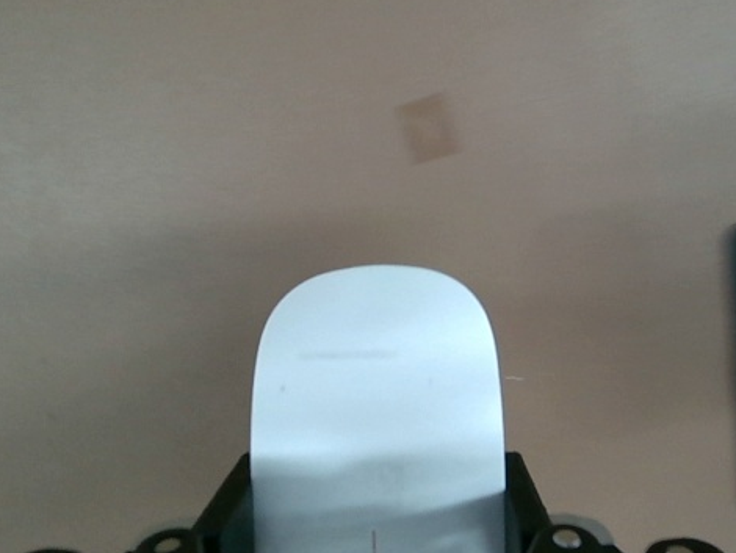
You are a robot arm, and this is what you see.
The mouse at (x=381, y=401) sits 15.1 cm from the camera.
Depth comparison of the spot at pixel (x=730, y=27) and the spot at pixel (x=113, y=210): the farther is the spot at pixel (x=113, y=210).
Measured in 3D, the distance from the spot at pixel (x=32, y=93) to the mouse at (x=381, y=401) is 25.9 cm.
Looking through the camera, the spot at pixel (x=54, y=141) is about 31.1 cm away.
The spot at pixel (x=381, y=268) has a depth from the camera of 15.6 cm.
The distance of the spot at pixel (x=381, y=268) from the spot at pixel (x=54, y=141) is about 23.1 cm.
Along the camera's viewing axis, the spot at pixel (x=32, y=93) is 30.7 cm out.
